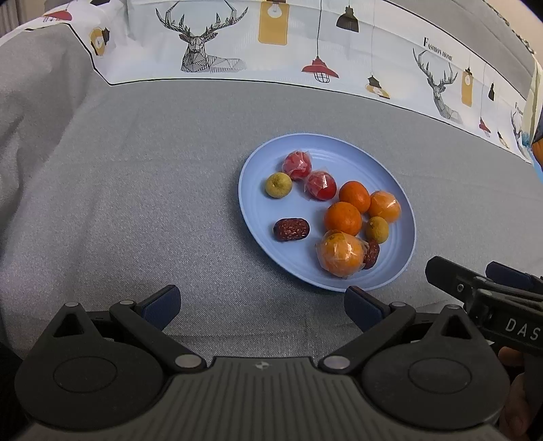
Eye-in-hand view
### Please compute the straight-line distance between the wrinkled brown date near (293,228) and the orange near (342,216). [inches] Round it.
2in.

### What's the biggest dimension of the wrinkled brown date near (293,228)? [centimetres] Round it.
3cm.

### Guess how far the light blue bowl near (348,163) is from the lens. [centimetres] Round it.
30cm.

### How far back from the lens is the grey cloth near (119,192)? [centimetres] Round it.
24cm.

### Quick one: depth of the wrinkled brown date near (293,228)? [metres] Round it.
0.23m.

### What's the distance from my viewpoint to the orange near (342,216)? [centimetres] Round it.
23cm.

